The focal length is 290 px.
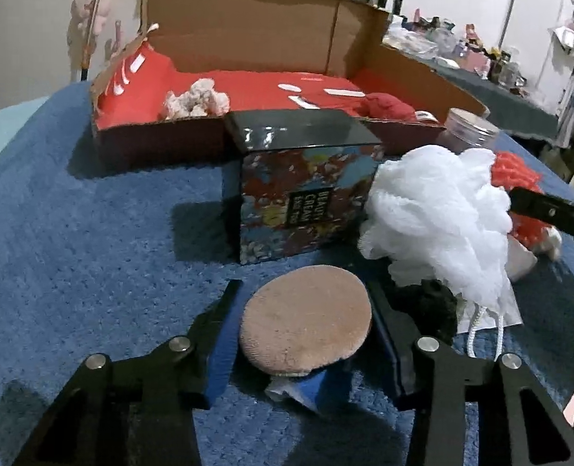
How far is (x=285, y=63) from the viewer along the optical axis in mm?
390

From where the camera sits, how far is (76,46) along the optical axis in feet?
2.675

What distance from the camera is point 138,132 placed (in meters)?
0.162

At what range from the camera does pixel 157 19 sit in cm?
28.7

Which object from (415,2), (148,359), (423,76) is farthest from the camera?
(415,2)

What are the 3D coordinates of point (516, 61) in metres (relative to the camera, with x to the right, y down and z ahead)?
(1.501, -1.100, 1.215)

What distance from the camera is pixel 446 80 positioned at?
0.270 m

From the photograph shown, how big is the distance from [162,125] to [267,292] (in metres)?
0.125

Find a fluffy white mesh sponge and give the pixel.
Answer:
(441, 221)

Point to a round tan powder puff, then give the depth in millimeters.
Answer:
[305, 322], 98 millimeters

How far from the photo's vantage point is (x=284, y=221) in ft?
0.442

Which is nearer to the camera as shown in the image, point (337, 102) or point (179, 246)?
point (179, 246)

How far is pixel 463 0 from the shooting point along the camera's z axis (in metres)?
1.064

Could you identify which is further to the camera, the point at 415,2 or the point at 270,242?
the point at 415,2

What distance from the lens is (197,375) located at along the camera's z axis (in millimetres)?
71

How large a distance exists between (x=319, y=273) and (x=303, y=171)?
4.2 cm

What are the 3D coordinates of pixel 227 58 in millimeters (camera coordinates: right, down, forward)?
(-89, -250, 363)

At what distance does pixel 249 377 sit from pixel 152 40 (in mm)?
413

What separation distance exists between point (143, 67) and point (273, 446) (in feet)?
1.181
